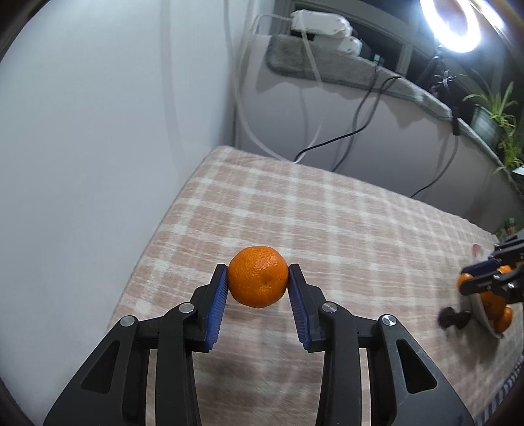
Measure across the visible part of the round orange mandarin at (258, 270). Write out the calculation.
Real size: about 3.7 cm
Edge pixels: (258, 245), (258, 308)
Size in the image = 308 - 245 = 63 px
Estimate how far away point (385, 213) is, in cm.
24.1
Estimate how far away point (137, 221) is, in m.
0.141
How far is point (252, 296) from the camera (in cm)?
10.6
